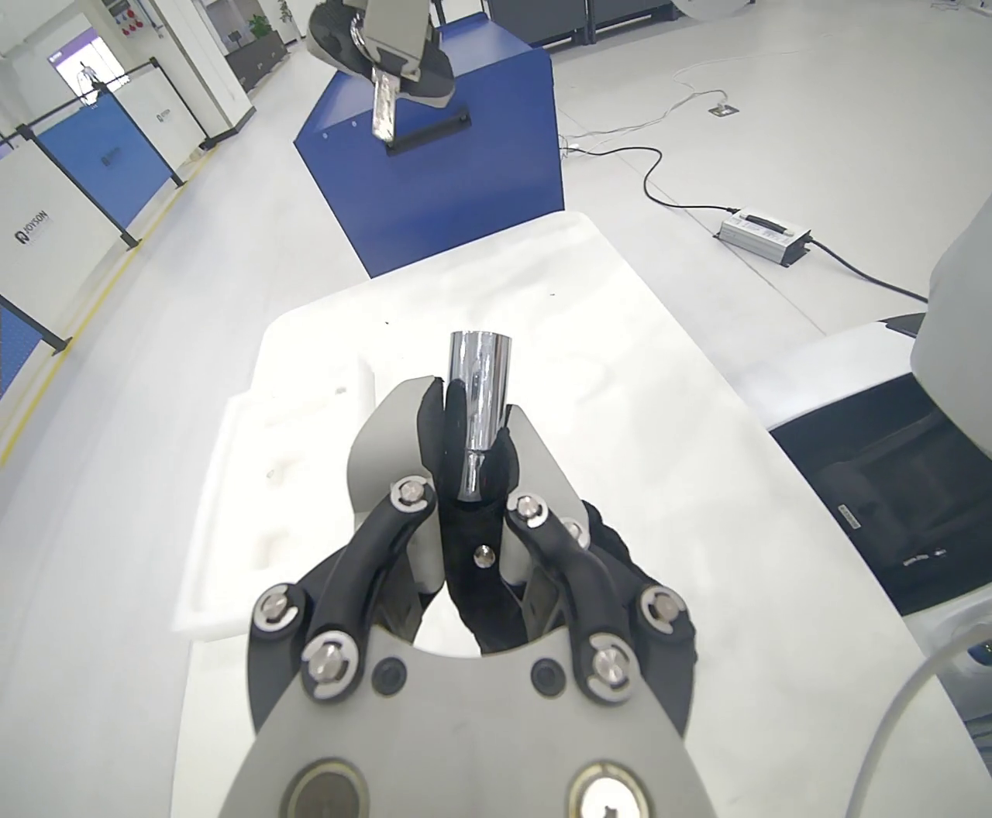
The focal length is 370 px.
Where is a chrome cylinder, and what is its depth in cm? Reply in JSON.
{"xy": [480, 356], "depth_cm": 11.2}
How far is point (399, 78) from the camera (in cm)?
13.1
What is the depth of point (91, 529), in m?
1.361
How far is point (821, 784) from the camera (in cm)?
19.2
